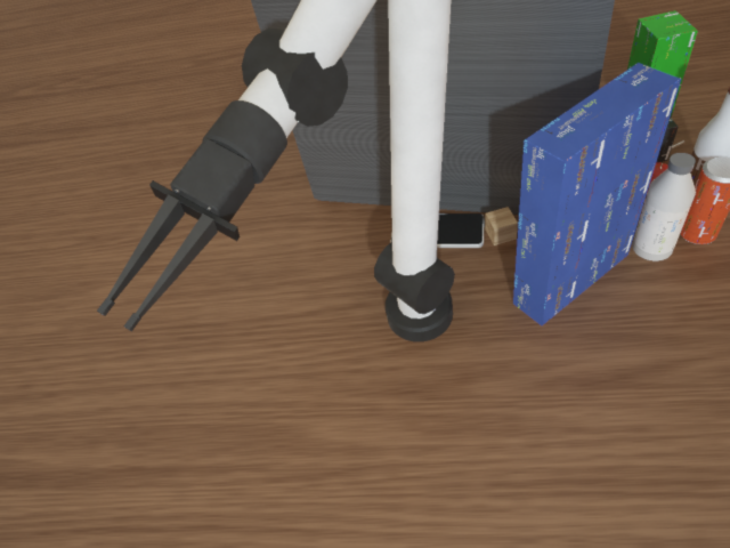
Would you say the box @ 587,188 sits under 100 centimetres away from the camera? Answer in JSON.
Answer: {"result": true}
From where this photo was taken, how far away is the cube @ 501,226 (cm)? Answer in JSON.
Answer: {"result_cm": 89}
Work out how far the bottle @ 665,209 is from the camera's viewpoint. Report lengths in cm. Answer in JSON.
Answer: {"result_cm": 77}
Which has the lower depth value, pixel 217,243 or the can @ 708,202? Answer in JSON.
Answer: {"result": "can @ 708,202"}
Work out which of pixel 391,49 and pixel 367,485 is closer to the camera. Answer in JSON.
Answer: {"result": "pixel 391,49"}
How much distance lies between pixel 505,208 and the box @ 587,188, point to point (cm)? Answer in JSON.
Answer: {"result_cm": 27}
